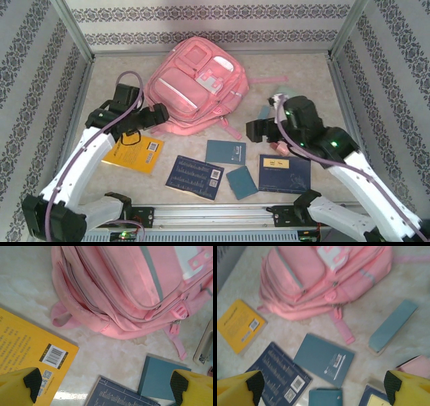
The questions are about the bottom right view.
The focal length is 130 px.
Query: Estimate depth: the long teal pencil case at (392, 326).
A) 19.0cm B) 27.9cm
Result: B)
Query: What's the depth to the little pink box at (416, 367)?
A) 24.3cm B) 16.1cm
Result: A)
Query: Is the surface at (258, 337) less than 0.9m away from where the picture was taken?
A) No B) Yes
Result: B)
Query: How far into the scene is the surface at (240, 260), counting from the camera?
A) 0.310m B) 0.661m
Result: B)
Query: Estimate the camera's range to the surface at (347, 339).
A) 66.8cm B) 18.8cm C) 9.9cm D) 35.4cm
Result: D)
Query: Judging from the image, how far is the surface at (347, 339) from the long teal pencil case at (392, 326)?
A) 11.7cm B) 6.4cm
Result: A)
